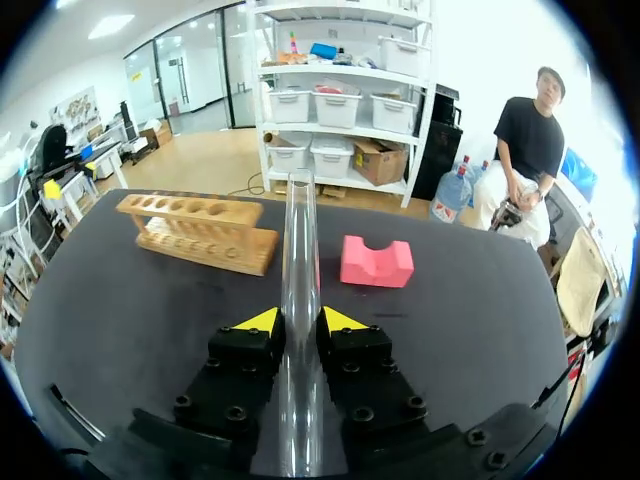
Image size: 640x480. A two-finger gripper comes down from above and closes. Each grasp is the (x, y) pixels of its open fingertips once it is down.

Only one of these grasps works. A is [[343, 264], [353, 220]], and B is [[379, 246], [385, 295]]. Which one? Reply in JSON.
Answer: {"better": "B", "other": "finger_hits_object"}

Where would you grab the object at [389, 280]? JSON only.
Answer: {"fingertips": [[372, 243], [374, 298]]}

